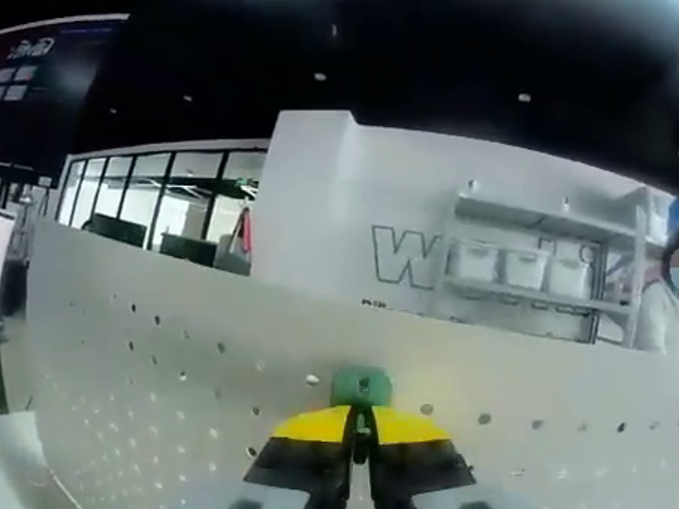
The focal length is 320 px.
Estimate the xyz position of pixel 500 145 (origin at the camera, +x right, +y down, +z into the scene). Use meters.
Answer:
(1.395, -0.957, 2.401)

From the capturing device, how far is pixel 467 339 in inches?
4.63

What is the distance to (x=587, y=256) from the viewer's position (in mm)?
2090

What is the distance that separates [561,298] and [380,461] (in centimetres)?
214.6

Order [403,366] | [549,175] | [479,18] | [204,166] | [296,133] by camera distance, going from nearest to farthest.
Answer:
[403,366] < [479,18] < [549,175] < [296,133] < [204,166]

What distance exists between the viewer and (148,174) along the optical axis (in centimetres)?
431.5

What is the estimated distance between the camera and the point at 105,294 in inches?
7.11

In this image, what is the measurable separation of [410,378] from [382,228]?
2.528 metres

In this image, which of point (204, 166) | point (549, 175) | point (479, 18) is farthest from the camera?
point (204, 166)

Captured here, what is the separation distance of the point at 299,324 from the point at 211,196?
13.557ft

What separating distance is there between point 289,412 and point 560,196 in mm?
2835

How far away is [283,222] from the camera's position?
2703 mm

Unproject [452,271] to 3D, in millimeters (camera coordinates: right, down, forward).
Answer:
(707, 108, 1900)

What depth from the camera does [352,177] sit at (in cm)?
275.7

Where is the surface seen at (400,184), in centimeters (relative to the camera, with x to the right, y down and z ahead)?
(51.4, -59.5, 262.5)

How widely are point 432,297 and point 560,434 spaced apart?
93.01 inches

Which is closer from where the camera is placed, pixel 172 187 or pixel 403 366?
pixel 403 366

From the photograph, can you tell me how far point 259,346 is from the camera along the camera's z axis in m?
0.141

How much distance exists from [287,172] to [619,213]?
3.058 m

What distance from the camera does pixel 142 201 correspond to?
4275 millimetres

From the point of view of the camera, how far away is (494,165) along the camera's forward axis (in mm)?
2398

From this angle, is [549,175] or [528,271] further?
[549,175]

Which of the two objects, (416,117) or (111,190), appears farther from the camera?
(111,190)
